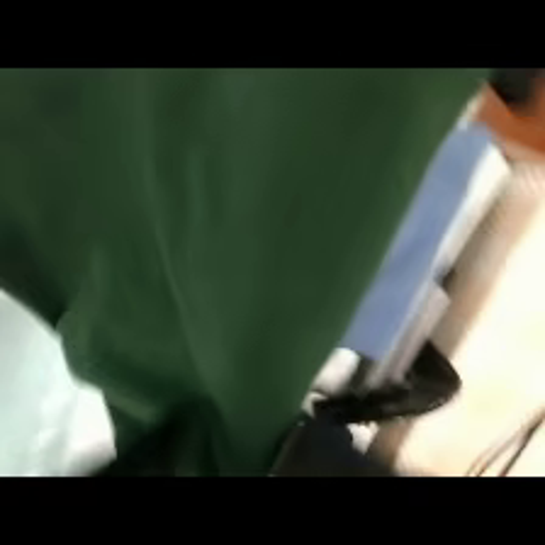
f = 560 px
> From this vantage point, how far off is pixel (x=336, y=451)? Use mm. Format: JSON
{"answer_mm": 145}
